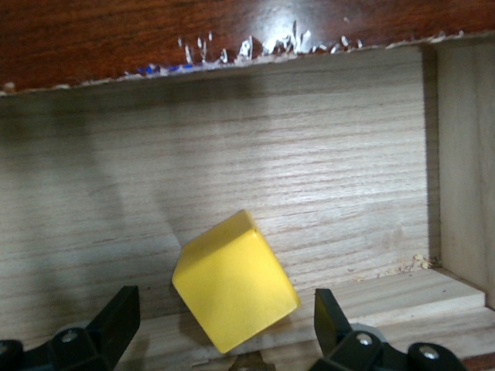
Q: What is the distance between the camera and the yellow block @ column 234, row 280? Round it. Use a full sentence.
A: The camera sees the yellow block @ column 234, row 280 at a depth of 0.15m.
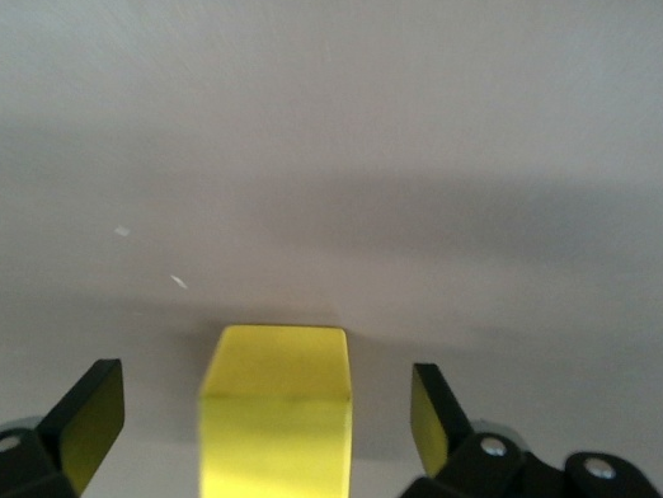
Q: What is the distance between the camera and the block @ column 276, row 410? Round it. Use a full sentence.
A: The camera sees the block @ column 276, row 410 at a depth of 0.15m.
